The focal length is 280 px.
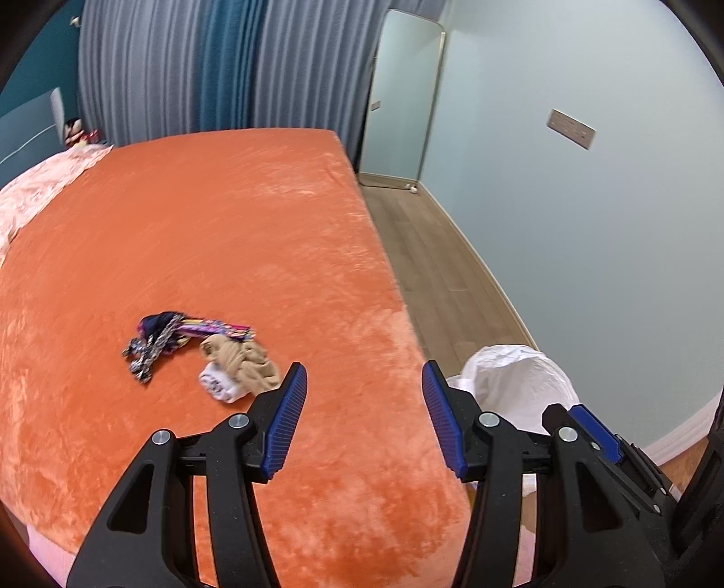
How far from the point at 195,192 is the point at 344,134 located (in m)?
1.43

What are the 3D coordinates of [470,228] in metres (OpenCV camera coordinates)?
(0.634, -0.387, 1.532)

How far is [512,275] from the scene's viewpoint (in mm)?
1222

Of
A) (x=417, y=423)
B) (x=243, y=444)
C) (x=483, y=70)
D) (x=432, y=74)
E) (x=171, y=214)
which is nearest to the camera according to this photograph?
(x=243, y=444)

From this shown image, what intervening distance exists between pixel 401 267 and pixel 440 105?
4.426ft

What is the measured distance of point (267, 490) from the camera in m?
0.25

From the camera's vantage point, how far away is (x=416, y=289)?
1290 mm

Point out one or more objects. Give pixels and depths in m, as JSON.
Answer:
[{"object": "crumpled beige fabric wad", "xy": [242, 362], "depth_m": 0.302}]

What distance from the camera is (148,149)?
975 millimetres

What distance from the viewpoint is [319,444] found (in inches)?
12.00

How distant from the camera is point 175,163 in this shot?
0.84 m

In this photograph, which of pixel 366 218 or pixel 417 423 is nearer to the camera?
pixel 417 423

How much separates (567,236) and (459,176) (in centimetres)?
89.6

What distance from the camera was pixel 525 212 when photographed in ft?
3.61

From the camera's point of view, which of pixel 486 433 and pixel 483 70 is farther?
pixel 483 70

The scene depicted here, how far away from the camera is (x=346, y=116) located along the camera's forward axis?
168.0 centimetres

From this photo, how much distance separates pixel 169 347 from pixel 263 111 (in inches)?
72.48

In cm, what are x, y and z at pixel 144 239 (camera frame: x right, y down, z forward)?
(-52.9, -13.0, 51.2)
